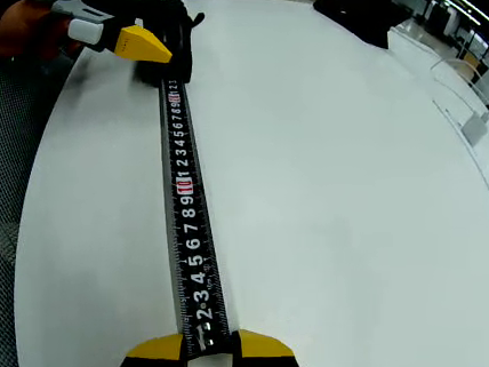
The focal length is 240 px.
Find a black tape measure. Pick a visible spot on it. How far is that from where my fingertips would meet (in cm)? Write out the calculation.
Where the fingertips would meet: pixel (217, 323), depth ≈ 12.5 cm
Black tape measure: pixel (193, 263), depth ≈ 12.3 cm
Ahead = object depth - fingertip depth = 12.3 - 12.5 = -0.2 cm
Right of the fingertips ≈ -1.3 cm
Down from the fingertips ≈ -3.6 cm
Total distance = sqrt(ahead^2 + right^2 + down^2) = sqrt((-0.2)^2 + (-1.3)^2 + (-3.6)^2) = 3.8 cm
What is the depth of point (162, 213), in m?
0.159
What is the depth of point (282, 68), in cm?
24.2
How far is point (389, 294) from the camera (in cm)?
13.0
